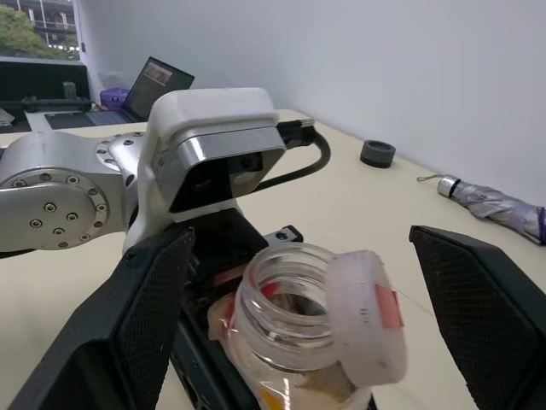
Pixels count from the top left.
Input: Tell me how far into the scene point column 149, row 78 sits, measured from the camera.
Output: 41 in
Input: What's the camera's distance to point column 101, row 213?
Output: 8 in
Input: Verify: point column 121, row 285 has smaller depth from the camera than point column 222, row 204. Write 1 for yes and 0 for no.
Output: 1
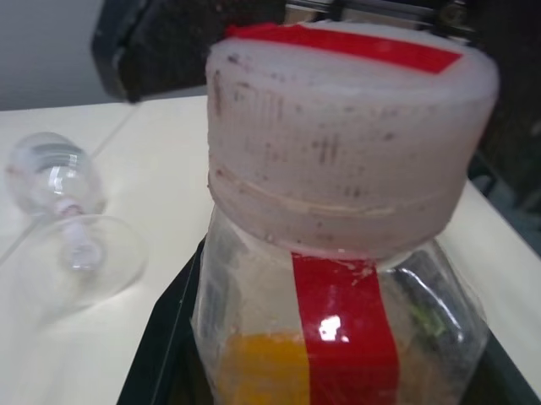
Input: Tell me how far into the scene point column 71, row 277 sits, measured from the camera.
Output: 10 in
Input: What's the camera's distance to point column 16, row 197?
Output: 11 in
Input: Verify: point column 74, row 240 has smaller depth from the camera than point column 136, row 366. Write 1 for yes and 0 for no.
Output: 0
